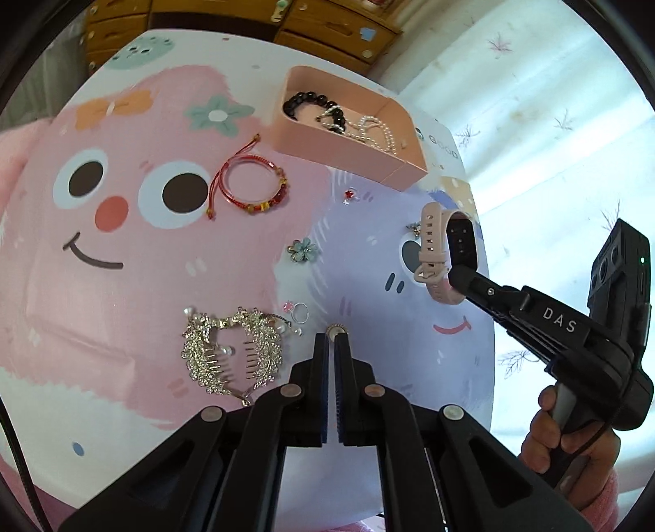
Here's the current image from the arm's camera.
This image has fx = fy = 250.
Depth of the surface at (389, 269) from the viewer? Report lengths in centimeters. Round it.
approx. 26 cm
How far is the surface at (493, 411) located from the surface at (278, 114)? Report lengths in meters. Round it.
approx. 0.49 m
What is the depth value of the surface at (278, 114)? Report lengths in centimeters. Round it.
approx. 20 cm
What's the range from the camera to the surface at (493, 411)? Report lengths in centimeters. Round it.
approx. 29 cm
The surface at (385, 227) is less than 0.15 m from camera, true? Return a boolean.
false
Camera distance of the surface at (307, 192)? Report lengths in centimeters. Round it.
approx. 24 cm
